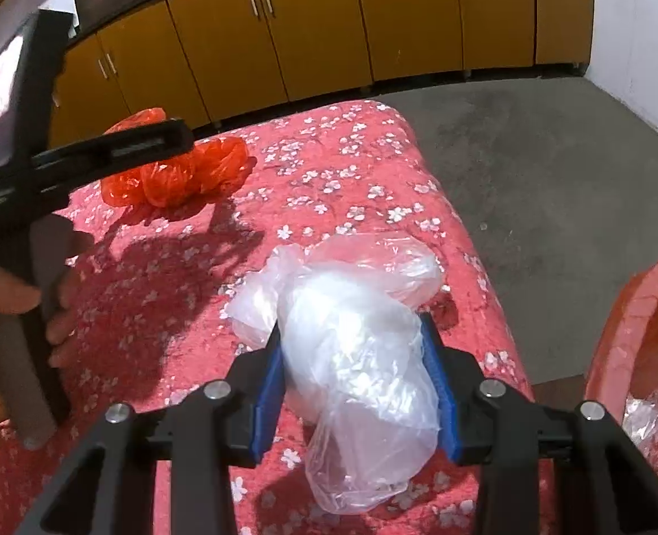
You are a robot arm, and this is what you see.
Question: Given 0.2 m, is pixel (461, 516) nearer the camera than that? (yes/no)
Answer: yes

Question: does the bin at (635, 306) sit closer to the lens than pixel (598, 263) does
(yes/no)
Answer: yes

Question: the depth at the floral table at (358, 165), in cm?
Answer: about 22.7 cm

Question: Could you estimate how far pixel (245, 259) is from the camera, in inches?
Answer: about 7.7 in

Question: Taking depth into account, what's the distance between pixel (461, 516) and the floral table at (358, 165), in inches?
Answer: about 8.2 in

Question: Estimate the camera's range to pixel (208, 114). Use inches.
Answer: about 55.4 in

